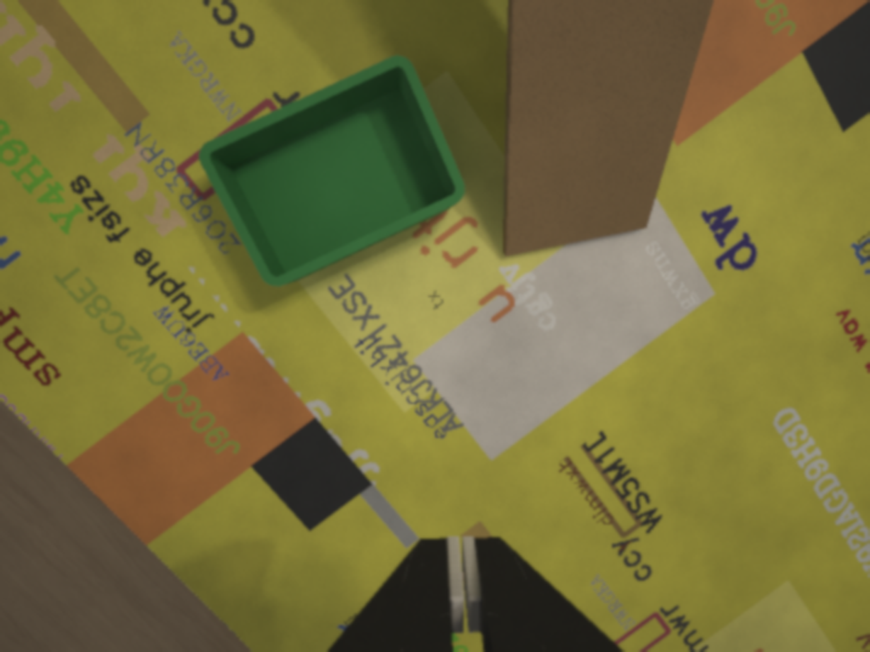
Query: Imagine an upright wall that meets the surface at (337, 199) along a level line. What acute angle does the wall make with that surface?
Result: 90°
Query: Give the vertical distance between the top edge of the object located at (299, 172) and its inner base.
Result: 24 millimeters
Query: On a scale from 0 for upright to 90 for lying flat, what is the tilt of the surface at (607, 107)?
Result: 51°
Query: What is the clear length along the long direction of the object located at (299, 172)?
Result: 75 millimeters
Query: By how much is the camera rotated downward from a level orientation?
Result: 80°
